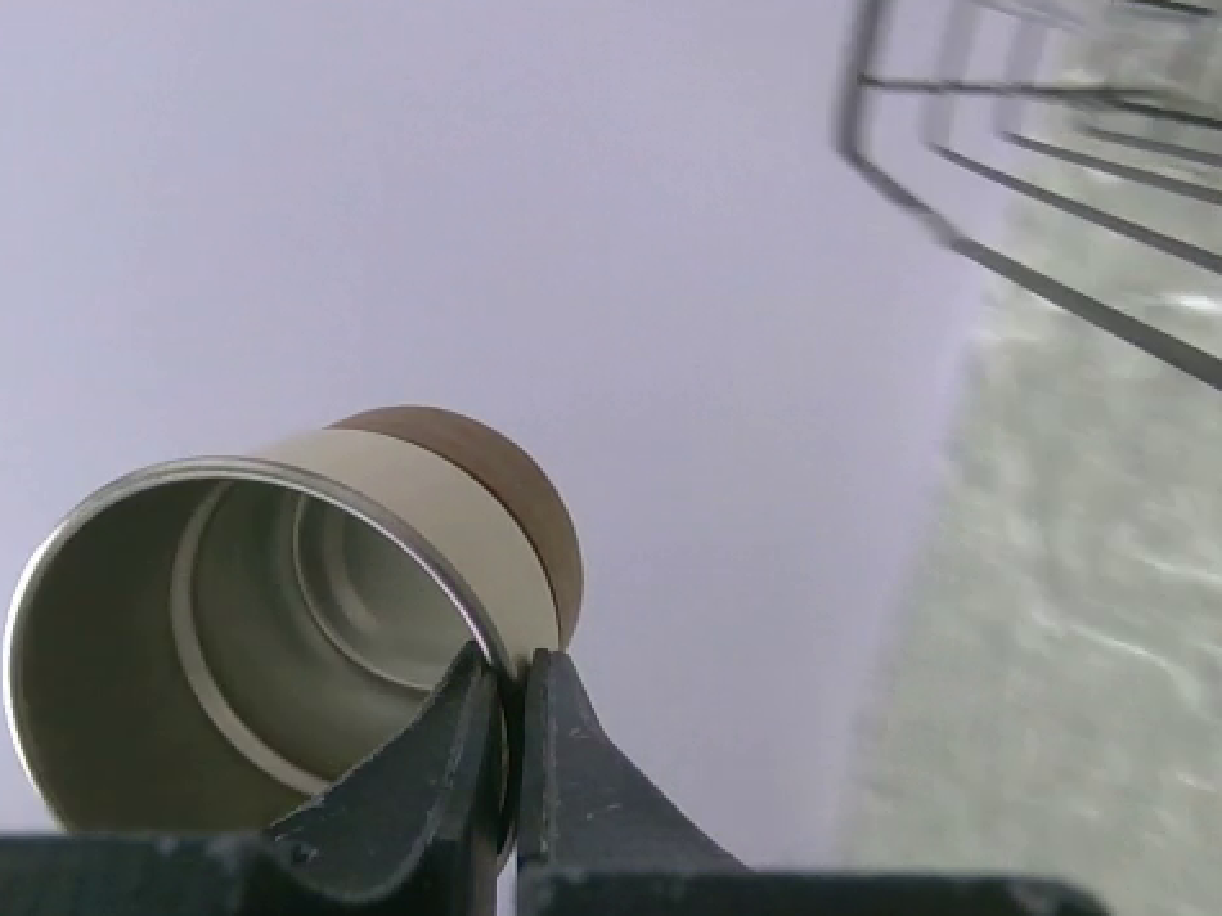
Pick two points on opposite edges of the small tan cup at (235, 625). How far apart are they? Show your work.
Real size ≈ 9.2 cm
Endpoints: (18, 751), (526, 458)
Size in the image = √((526 − 18)² + (751 − 458)²) = 586 px
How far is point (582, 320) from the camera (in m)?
0.566
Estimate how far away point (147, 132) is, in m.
0.518
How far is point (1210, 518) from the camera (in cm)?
33.3
